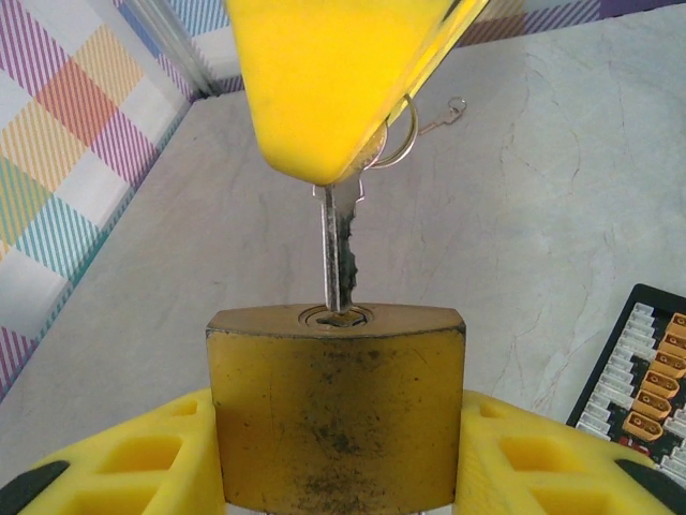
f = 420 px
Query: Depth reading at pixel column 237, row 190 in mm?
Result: Approx. 546mm
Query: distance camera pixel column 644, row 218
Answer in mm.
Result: Approx. 326mm
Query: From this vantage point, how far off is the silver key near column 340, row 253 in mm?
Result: Approx. 81mm
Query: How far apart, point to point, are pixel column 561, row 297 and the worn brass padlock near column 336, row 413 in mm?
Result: Approx. 295mm
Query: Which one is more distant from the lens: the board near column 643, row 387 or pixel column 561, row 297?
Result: Pixel column 561, row 297
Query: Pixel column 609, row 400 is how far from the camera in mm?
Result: Approx. 252mm
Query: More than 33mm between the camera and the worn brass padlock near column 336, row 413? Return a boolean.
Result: True
